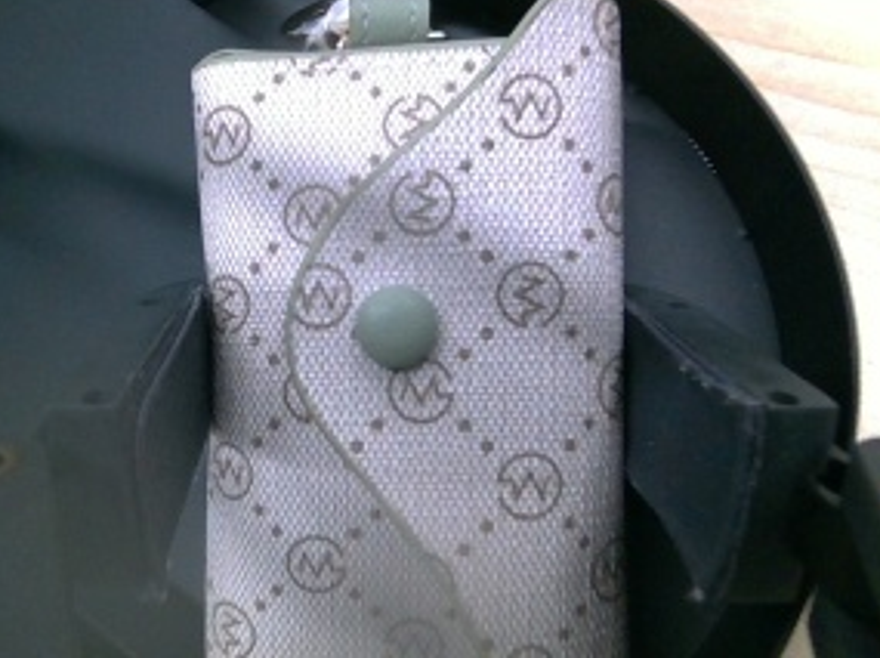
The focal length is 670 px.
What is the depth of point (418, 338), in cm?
8.3
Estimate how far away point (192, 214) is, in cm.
14.8
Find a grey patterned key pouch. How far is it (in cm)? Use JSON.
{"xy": [412, 162], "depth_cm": 8.4}
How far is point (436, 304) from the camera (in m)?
0.084
